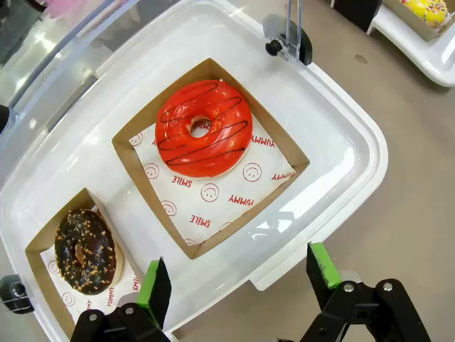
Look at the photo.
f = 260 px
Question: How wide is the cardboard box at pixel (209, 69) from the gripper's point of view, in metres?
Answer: 0.14 m

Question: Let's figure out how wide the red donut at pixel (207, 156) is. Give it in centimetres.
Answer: 9 cm

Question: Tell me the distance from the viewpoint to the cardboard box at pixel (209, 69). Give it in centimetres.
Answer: 24 cm

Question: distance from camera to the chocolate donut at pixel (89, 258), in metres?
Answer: 0.22 m

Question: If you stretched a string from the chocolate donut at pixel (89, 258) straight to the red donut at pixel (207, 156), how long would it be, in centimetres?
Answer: 15 cm

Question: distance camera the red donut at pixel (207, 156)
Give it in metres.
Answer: 0.22 m

